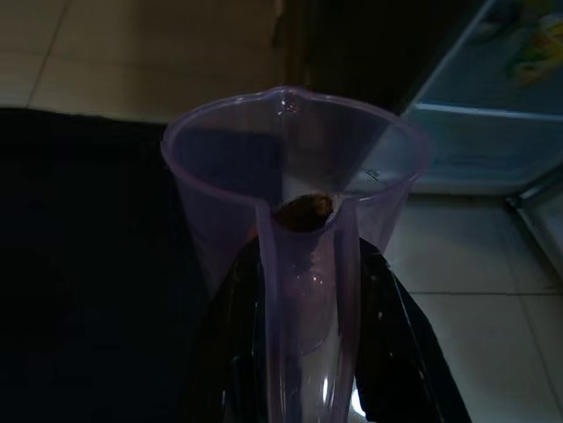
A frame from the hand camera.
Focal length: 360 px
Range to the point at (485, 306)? Approximately 32 inches.
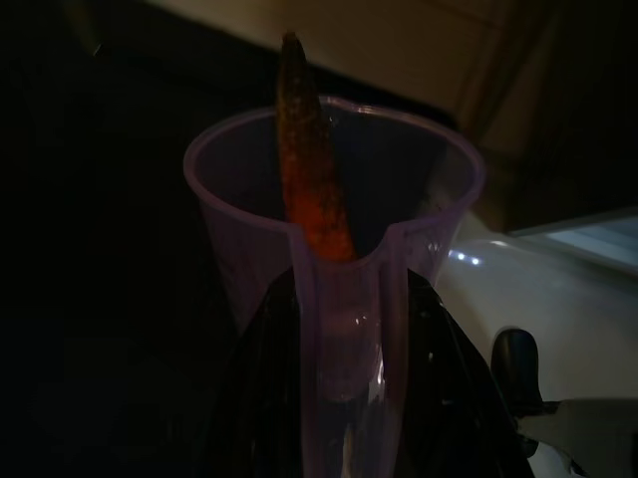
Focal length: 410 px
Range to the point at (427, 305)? Approximately 3 inches.
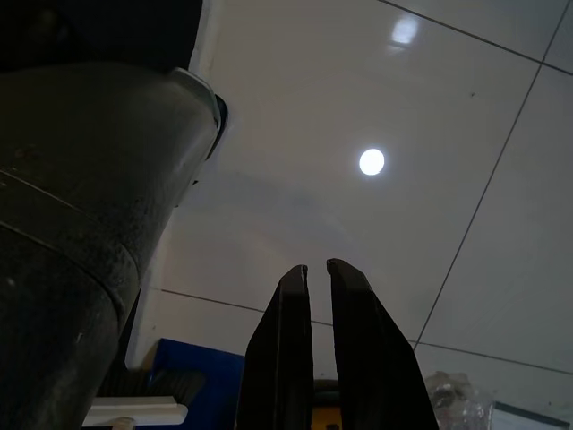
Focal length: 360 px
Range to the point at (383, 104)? Approximately 24 inches.
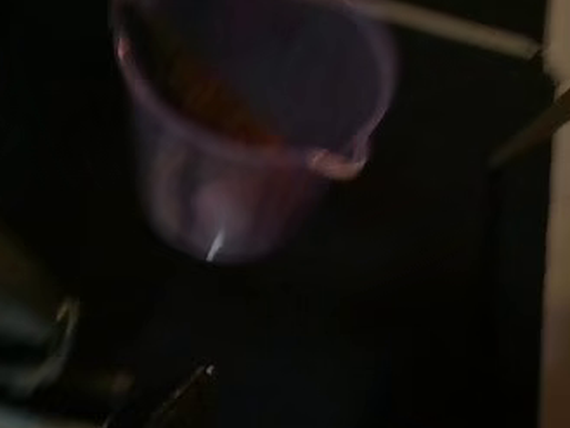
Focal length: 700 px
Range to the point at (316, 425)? Approximately 36 inches.
